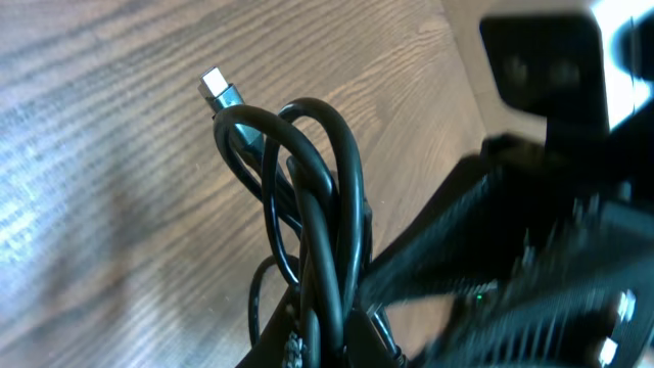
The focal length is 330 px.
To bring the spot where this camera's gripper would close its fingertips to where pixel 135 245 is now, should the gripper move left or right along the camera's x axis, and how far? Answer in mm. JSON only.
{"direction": "left", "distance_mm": 104}

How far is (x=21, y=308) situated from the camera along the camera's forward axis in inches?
5.53

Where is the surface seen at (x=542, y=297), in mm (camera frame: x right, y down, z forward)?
(60, 32, 93)

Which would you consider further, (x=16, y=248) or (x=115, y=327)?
(x=115, y=327)

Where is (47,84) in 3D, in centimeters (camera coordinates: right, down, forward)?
(-13.8, -4.9, 16.1)

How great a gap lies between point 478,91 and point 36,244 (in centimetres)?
91.6

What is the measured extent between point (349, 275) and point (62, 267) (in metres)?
0.148

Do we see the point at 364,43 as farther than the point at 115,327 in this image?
Yes

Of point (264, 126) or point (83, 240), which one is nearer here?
point (264, 126)

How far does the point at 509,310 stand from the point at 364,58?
0.386 metres

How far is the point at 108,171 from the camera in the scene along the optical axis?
0.575 ft

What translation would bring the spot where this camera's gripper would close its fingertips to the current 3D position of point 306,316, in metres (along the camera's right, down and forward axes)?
(-0.004, -0.003, -0.019)

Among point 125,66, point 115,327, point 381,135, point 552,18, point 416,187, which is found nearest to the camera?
point 552,18

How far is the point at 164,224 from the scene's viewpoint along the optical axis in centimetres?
19.3

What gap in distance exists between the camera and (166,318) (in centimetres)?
18.5

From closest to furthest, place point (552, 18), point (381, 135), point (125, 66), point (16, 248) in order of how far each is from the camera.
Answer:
point (552, 18)
point (16, 248)
point (125, 66)
point (381, 135)

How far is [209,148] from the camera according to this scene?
0.226 metres

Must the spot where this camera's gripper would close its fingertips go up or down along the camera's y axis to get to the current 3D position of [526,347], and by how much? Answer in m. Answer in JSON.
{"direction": "down", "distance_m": 0.017}

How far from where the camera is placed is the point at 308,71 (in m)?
0.329

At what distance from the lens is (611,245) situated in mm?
95

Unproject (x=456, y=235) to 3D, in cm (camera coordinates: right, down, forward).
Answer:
(5.1, 2.0, 13.2)

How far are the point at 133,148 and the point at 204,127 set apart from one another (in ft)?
0.166

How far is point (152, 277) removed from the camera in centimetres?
18.3

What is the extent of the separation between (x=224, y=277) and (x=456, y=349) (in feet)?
0.533

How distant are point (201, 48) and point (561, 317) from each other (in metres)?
0.251

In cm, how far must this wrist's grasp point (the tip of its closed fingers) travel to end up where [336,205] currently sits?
3.0

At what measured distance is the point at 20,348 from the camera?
5.45 inches
